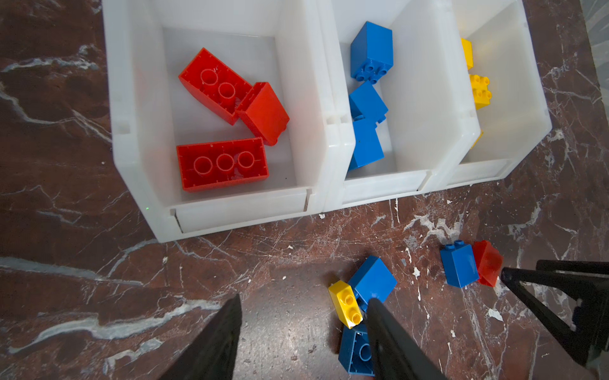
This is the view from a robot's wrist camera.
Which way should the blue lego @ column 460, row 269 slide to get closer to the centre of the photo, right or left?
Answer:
Left.
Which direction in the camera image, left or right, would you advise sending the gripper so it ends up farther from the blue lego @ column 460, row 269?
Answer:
Left.
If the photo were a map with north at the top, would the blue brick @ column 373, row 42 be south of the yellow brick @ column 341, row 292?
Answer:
No.
